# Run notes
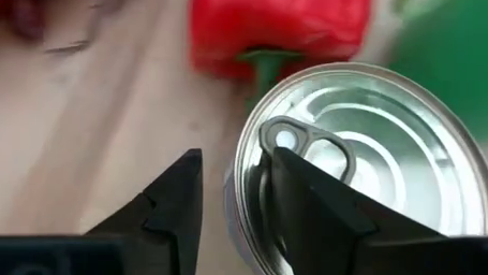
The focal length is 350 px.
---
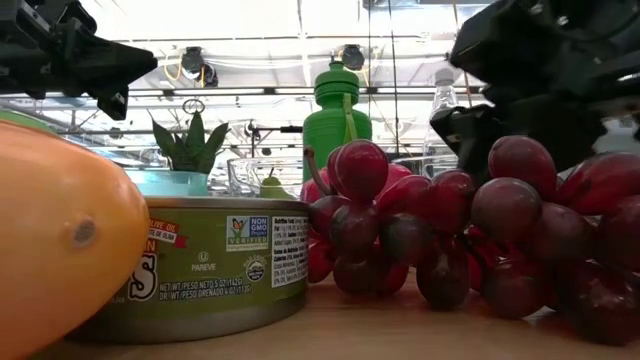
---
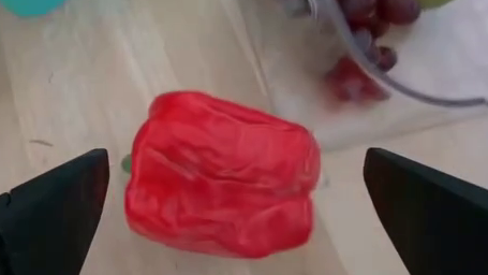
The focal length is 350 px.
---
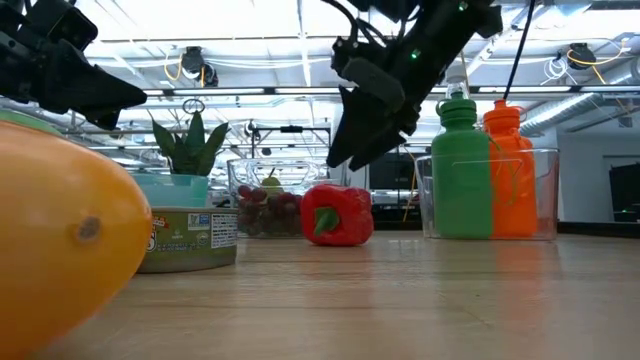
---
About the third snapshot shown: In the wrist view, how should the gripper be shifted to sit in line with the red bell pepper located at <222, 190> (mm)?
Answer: Left 3 millimeters, then down 18 millimeters.
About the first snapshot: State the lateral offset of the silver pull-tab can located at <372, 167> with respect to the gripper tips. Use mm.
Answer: Right 43 millimeters.
